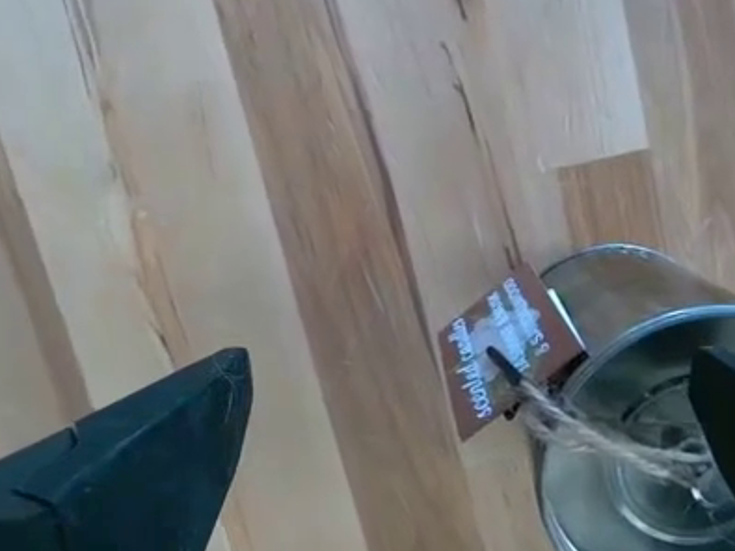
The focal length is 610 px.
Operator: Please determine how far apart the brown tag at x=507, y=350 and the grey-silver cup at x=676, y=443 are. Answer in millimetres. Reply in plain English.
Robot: Between the brown tag at x=507, y=350 and the grey-silver cup at x=676, y=443, the distance is 42 mm.
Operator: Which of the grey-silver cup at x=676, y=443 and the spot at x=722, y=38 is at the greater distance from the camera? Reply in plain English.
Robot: Comparing the grey-silver cup at x=676, y=443 with the spot at x=722, y=38, the object at greater depth is the spot at x=722, y=38.
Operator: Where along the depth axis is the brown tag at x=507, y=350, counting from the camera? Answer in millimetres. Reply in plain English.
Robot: The photo places the brown tag at x=507, y=350 at a depth of 143 mm.
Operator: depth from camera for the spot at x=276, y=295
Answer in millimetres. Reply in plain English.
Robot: The z-distance from the camera to the spot at x=276, y=295 is 224 mm.
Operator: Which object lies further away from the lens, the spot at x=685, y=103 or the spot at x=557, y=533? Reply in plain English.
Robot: Looking at the spot at x=685, y=103 and the spot at x=557, y=533, the one further back is the spot at x=685, y=103.
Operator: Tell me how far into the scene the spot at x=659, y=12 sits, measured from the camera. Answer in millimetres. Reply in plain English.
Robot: The camera's distance to the spot at x=659, y=12 comes out to 188 mm.
